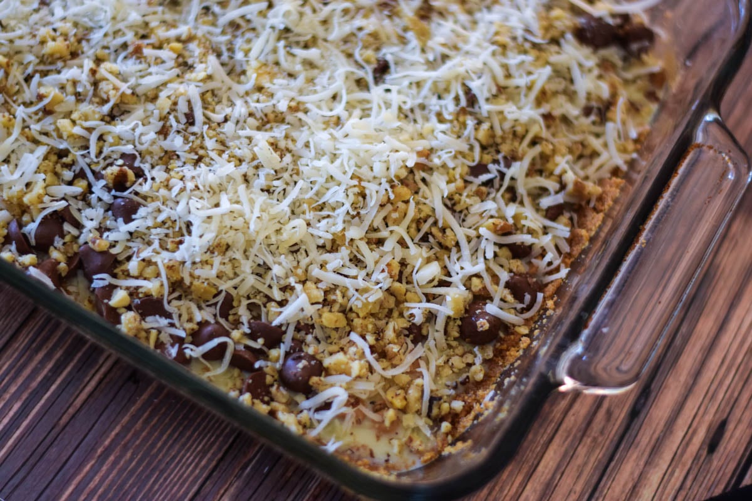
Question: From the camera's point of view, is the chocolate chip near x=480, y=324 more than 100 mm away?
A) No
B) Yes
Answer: B

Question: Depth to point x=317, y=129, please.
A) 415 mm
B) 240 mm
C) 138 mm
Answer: B

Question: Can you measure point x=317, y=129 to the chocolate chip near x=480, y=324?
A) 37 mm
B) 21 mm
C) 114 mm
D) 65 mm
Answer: D

